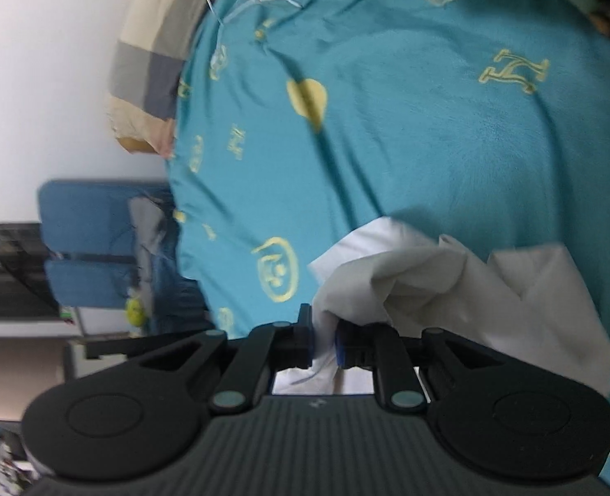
**Tell me the distance between the camera and point (500, 375).**
Approximately 57 millimetres.

**Where along the depth axis is point (319, 201), counting from the camera?**
Approximately 266 millimetres.

**camera to point (294, 148) distance pls**
Approximately 294 millimetres.

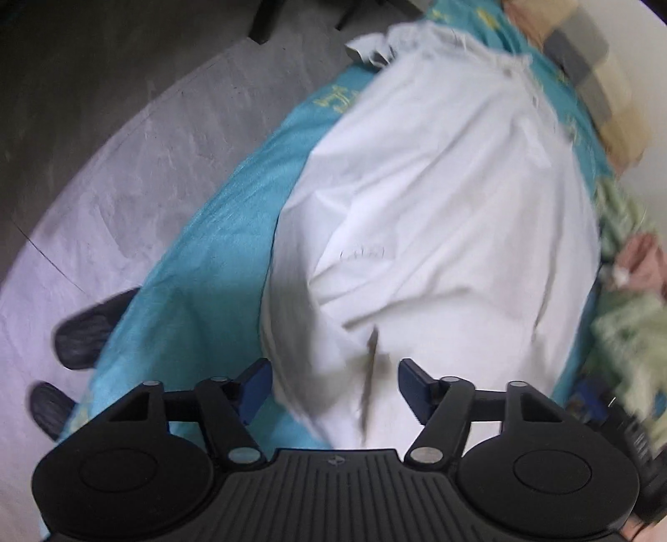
**Tell me the distance between the camera and point (192, 364).**
Approximately 208 millimetres.

**Where along the depth axis is point (327, 360), counting from the camera?**
Approximately 210 millimetres.

**camera to point (374, 63) distance pls**
Approximately 291 millimetres.

